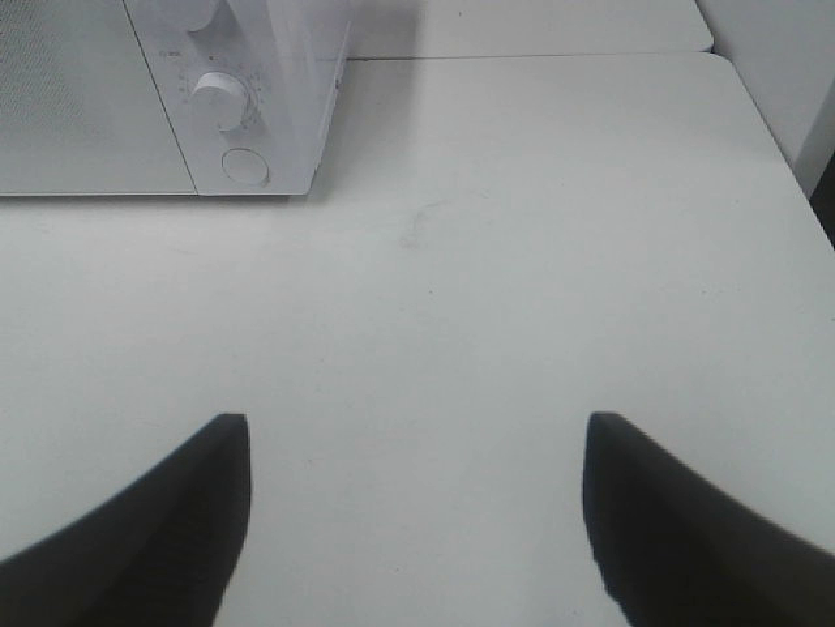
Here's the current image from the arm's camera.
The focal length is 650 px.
**how far ahead of the gripper tips is the microwave at [131, 105] along its axis
Measure in mm.**
397 millimeters

**I'm trying to aim at the microwave at [131, 105] — tell me the sideways and up/down shift. Measure in mm.**
Left 200 millimeters, up 26 millimeters

